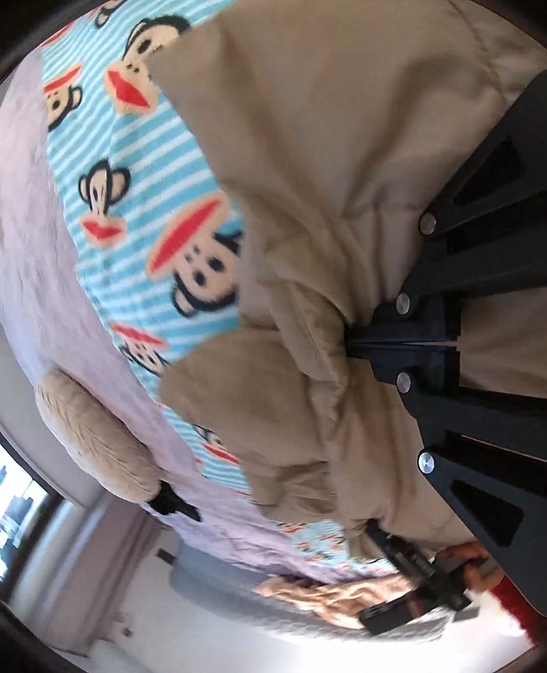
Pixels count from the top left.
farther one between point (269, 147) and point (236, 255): point (236, 255)
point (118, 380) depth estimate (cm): 27.6
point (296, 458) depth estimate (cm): 13.8
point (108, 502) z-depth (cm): 114.4
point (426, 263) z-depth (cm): 6.4
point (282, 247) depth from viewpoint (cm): 9.9
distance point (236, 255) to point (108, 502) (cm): 187.0
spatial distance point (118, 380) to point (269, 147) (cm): 31.0
